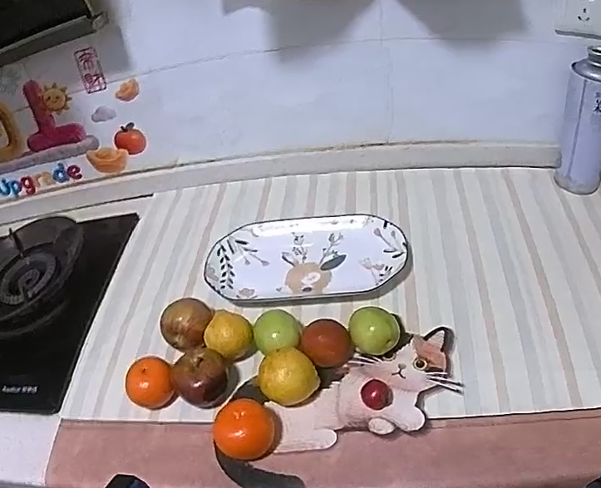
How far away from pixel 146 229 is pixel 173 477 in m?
0.461

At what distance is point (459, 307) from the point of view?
61.4cm

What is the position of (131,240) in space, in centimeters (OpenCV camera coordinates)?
(-28.2, -1.3, 83.2)

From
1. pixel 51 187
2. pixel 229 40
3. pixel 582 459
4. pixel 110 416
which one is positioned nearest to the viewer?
pixel 582 459

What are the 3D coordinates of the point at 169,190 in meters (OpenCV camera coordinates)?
(-0.241, -0.102, 0.924)

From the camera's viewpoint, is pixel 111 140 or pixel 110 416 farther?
pixel 111 140

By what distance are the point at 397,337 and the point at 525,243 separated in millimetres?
265

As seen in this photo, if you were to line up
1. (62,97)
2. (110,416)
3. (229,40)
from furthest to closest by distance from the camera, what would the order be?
(62,97)
(229,40)
(110,416)

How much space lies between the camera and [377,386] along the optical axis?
1.723ft

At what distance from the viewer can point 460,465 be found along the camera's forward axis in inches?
18.03

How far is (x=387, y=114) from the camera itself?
2.658 ft

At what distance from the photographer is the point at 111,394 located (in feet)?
1.966

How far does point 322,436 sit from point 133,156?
0.623 m

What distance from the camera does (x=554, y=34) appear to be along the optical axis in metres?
0.676

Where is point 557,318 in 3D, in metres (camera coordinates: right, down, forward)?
(0.316, 0.085, 0.575)

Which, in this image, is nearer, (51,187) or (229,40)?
(229,40)

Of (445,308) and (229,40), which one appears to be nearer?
(445,308)

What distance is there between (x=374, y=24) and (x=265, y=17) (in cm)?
15.8

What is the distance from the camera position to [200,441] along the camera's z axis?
0.529 metres

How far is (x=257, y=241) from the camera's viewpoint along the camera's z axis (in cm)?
75.5

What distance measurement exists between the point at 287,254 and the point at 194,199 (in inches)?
9.83

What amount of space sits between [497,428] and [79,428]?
49.2 cm

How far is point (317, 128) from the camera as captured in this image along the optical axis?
842mm
